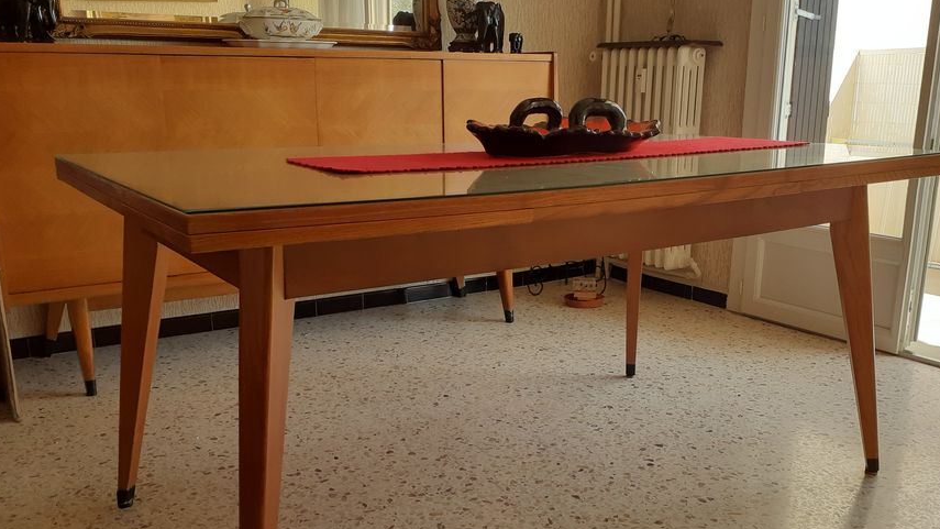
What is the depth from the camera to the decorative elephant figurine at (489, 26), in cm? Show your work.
Edges: (489, 0), (489, 52)
Actual size across the line of sight ≈ 19.2 cm
Size in the image = 52 − 0 = 52 px
Focal length ≈ 860 px
Depth = focal length × actual size / size in the image = 860 × 19.2 / 52 = 317.5 cm
